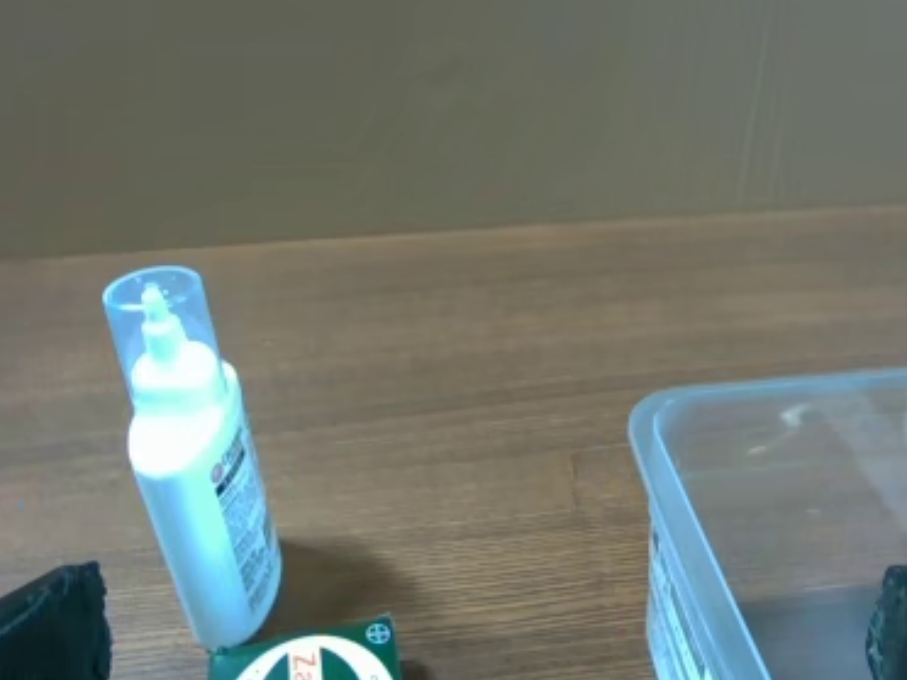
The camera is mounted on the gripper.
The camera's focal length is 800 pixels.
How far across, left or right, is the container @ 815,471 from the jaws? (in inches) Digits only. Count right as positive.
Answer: 4.7
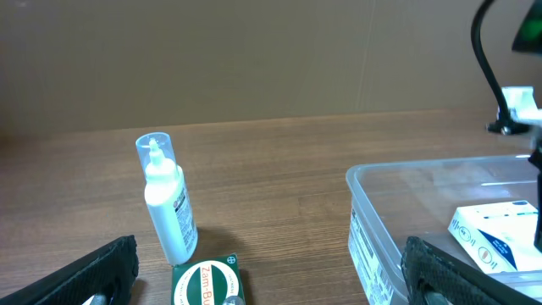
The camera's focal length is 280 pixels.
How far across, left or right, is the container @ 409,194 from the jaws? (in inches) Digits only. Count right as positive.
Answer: 5.7
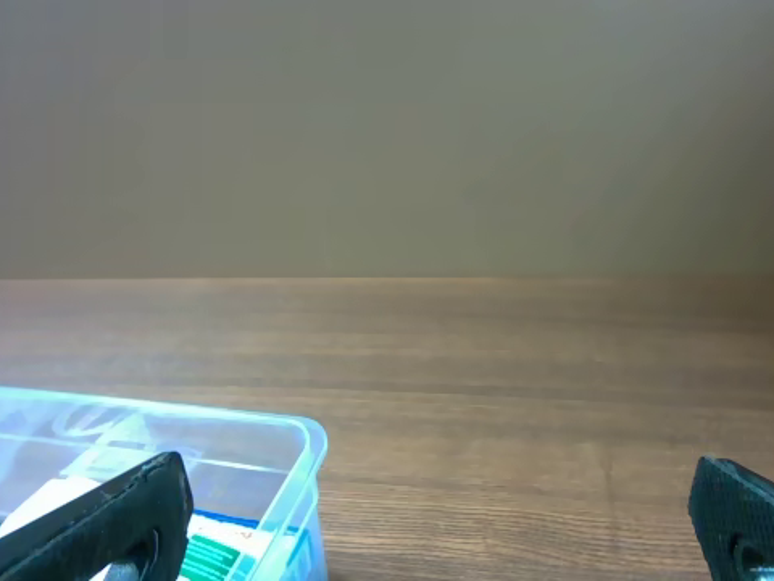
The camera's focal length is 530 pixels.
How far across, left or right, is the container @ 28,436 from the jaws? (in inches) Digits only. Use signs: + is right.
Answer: -10.1
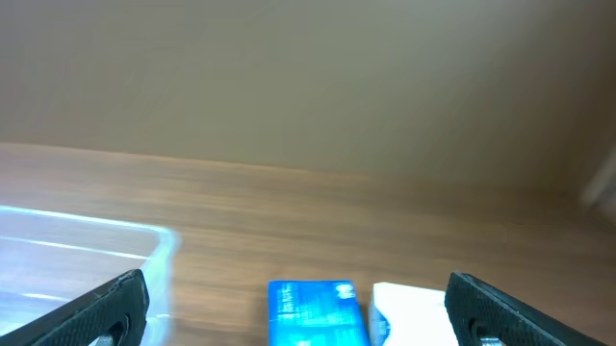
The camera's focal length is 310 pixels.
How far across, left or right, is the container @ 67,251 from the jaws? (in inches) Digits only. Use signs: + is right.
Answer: -11.1
